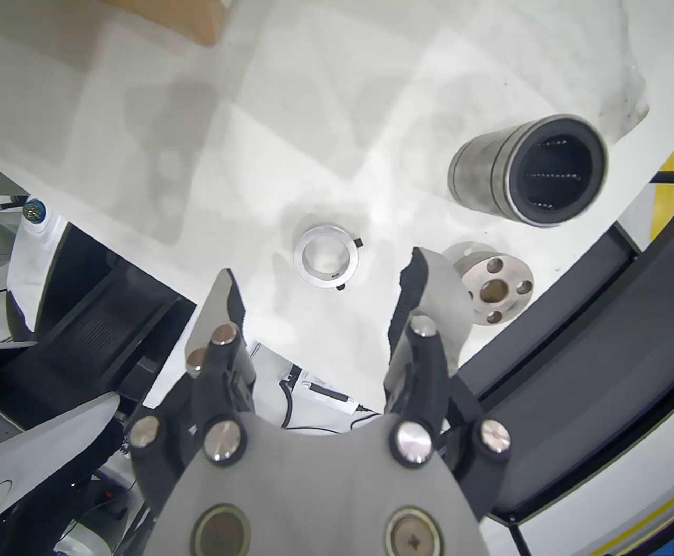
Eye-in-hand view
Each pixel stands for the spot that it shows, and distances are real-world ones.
Prompt: Judging from the image, how far is the spot at pixel [448, 372] from the spot at pixel [53, 198]?
Response: Just about 32.0 centimeters.

Prompt: Which lies at a shorter distance from the camera: the spot at pixel [422, 396] or the spot at pixel [207, 255]?
Response: The spot at pixel [422, 396], it seems.

Prompt: the spot at pixel [545, 135] or the spot at pixel [448, 372] nearer to camera
Response: The nearer one is the spot at pixel [448, 372].

Prompt: does the spot at pixel [518, 308] sit further than 40 centimeters away from the lens
Response: nope

Prompt: Of the spot at pixel [363, 83] and the spot at pixel [53, 198], which is a longer way from the camera?
Response: That would be the spot at pixel [53, 198].

